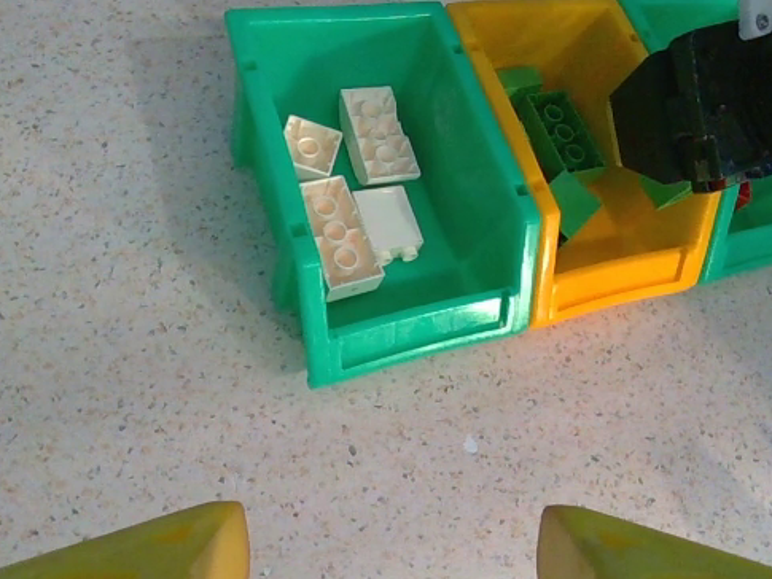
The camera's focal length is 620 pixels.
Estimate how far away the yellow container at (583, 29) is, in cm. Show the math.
Real span ~ 18.4 cm
Edges: (556, 0), (634, 300)
Span in pixels = sqrt((634 - 556)**2 + (300 - 0)**2) = 310 px
Depth = focal length * real span / span in pixels = 620 * 18.4 / 310 = 36.8 cm
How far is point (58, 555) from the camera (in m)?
0.072
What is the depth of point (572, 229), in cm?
36.8
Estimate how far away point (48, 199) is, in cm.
32.1
